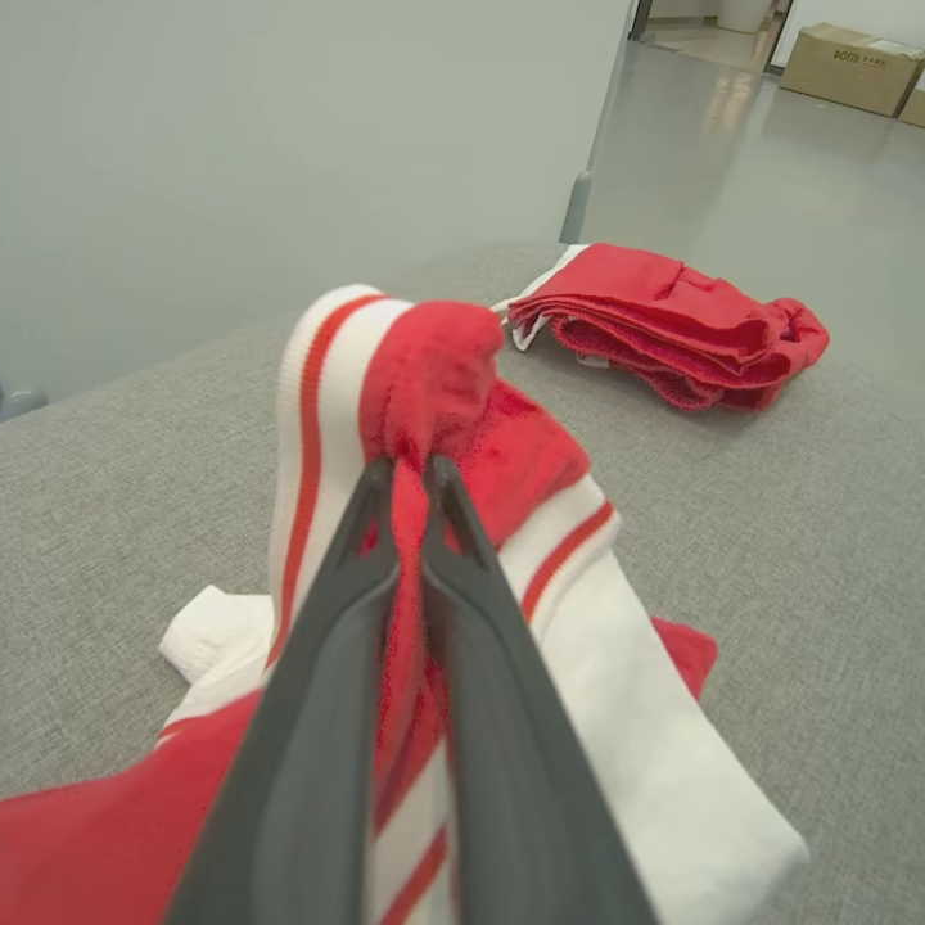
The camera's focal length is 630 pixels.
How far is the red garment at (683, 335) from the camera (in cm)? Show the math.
Real size ≈ 12.9 cm
Edge pixels: (539, 287), (796, 373)
Apparent size = sqrt((796 - 539)^2 + (373 - 287)^2) = 271 px
Distance from the camera = focal length * real size / apparent size = 630 * 12.9 / 271 = 30.0 cm
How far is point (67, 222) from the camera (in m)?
0.512
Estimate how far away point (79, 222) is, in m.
0.519
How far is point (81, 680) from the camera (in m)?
0.179
